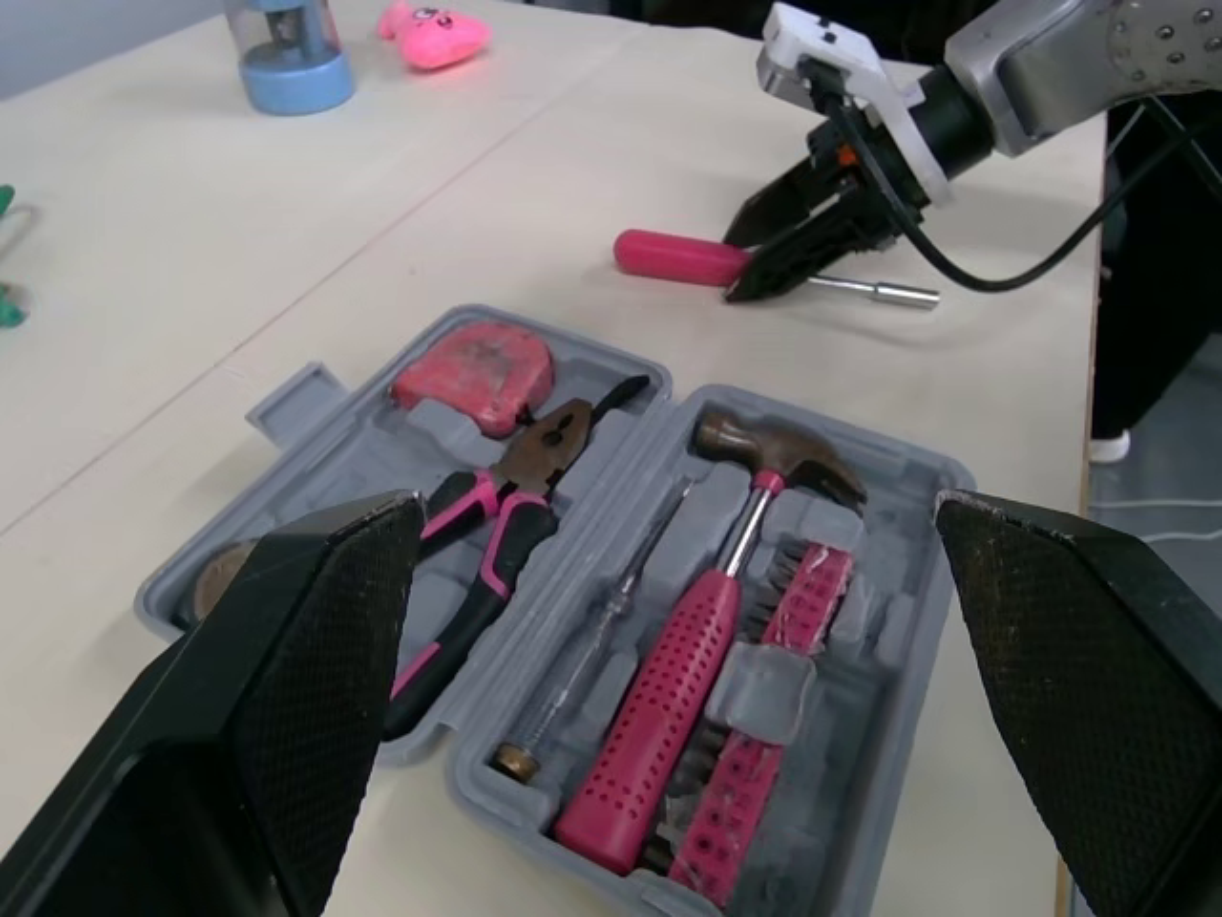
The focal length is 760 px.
What is the length of the smooth pink handle at (604, 826) at its widest or tallest, whichever is longer in cm? Answer: about 10.0cm
How wide must the gripper open to fit around the smooth pink handle at (604, 826) in cm? Answer: about 2.2cm
Please compute the straight-line distance between the smooth pink handle at (604, 826) and the pliers at (510, 491). I need it in cm. Answer: about 13.3cm
